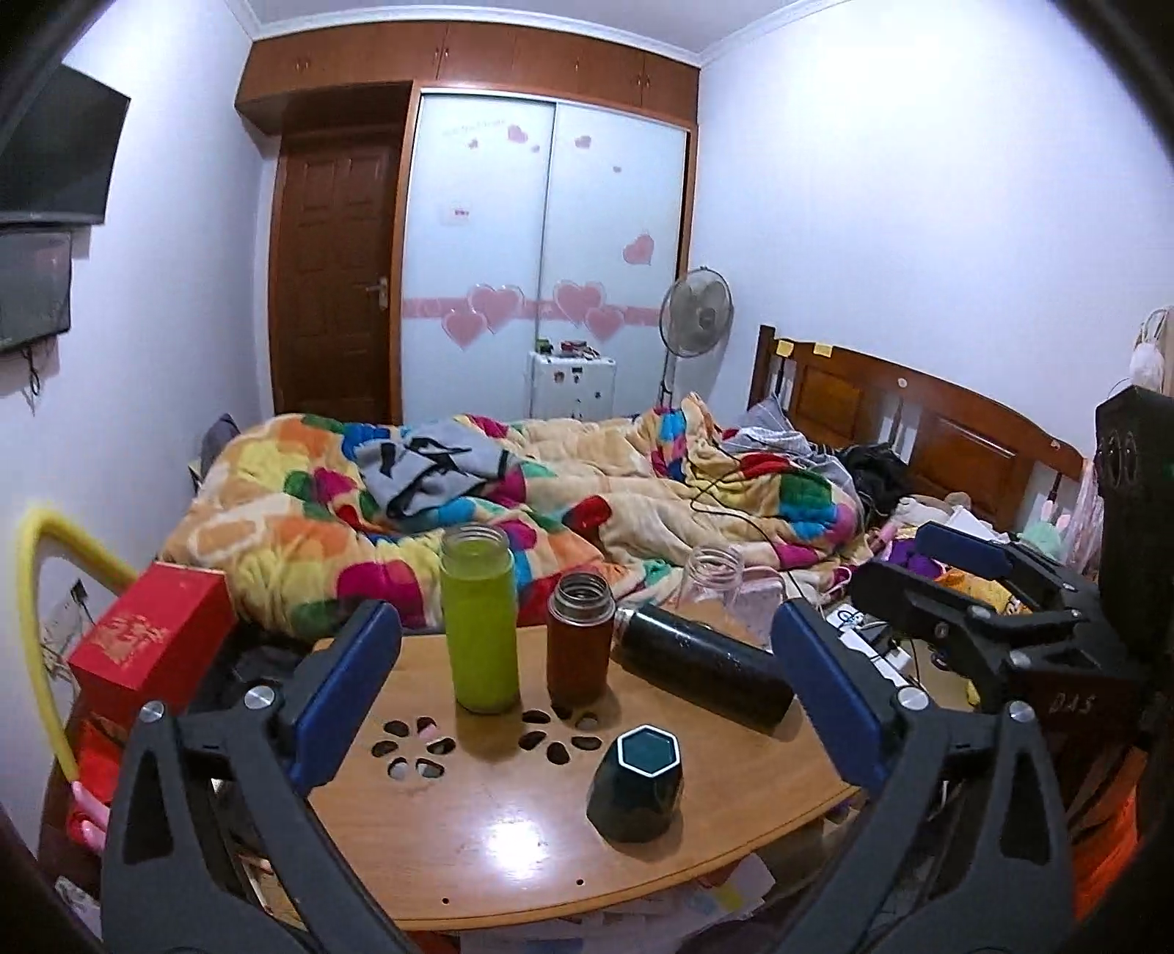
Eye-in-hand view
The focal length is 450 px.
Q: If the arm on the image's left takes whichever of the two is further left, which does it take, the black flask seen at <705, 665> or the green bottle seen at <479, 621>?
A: the green bottle
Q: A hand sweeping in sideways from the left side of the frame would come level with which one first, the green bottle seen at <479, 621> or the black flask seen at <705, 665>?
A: the green bottle
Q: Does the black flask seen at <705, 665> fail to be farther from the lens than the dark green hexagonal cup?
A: no
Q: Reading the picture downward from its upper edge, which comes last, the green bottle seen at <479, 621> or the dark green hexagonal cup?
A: the dark green hexagonal cup
